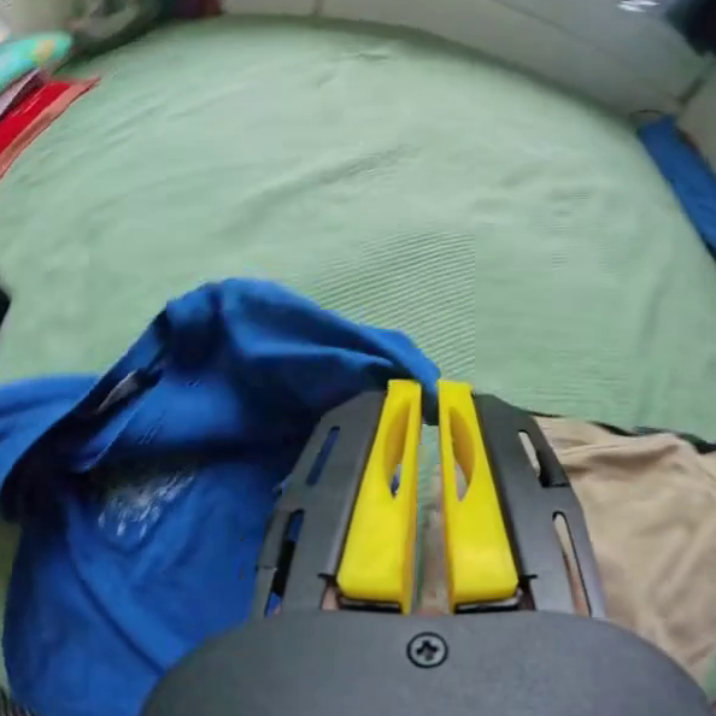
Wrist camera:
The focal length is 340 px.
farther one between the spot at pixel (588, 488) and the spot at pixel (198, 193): the spot at pixel (198, 193)
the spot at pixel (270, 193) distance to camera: 421 mm
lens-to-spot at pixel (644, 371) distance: 351 mm
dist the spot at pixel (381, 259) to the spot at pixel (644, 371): 386 mm
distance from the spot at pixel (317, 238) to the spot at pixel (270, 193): 106 mm
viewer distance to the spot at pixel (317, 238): 391 mm
